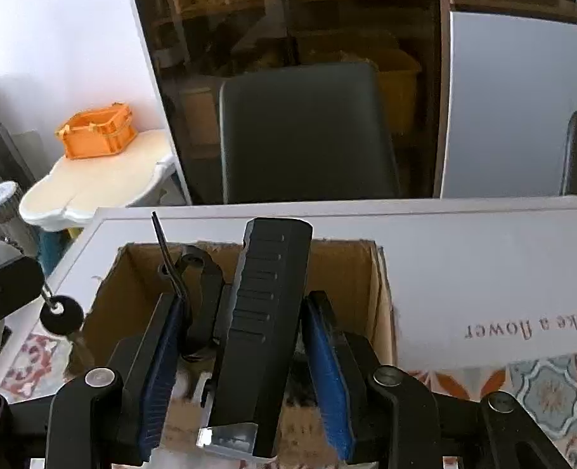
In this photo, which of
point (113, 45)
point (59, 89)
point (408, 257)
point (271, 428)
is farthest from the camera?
point (59, 89)

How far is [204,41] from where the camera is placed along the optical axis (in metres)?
1.035

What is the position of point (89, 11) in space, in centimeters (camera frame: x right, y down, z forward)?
(-77.8, -88.5, 122.4)

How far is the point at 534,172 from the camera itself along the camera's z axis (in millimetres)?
982

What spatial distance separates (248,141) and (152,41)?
0.476 meters

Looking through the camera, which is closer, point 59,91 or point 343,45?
point 343,45

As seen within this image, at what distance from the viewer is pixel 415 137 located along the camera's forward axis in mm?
1182

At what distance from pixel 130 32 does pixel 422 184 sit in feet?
4.029

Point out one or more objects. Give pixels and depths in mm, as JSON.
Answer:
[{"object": "white table", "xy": [522, 244], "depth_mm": 493}]

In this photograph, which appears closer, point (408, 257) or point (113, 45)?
point (408, 257)

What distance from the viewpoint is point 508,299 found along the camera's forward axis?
42.8 cm

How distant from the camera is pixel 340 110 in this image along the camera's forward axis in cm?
83.2

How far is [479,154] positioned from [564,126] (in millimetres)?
286

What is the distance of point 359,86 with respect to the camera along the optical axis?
2.663 ft

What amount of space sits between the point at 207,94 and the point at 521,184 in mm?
1011

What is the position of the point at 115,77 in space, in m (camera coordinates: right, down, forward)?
(-0.703, -0.645, 1.403)

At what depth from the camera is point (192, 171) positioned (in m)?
1.309

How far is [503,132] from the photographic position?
0.929 metres
